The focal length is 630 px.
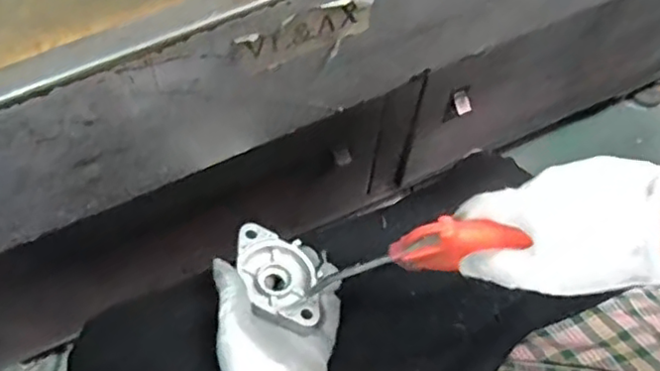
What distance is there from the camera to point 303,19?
1.074 feet

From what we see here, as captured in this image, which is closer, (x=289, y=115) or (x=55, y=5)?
(x=55, y=5)

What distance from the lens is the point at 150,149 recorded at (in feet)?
1.22

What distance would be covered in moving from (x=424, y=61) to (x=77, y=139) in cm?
23.1

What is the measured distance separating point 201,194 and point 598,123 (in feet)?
2.53

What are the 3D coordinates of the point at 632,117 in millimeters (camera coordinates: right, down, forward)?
(594, -133, 1236)

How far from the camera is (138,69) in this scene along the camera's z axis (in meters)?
0.31

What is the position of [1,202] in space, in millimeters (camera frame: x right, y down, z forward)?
(-184, 10, 354)

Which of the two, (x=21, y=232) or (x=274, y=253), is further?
(x=274, y=253)

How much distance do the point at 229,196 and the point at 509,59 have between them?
0.42m

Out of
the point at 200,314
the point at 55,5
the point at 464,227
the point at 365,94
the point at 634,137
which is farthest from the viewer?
the point at 634,137

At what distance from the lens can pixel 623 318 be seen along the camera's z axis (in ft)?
1.65

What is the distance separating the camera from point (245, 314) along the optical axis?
0.48 m

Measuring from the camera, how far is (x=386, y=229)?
24.03 inches

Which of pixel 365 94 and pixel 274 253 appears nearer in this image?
pixel 365 94

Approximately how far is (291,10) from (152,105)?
91 millimetres

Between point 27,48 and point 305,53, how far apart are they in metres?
0.14

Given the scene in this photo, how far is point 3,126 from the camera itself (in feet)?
0.97

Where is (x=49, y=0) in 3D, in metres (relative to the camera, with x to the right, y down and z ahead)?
(-0.146, -0.096, 0.327)

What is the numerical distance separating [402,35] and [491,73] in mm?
414

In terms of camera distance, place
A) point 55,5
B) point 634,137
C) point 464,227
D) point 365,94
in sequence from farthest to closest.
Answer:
1. point 634,137
2. point 365,94
3. point 464,227
4. point 55,5

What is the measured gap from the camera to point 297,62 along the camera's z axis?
0.36 metres

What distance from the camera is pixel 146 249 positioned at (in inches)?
34.04
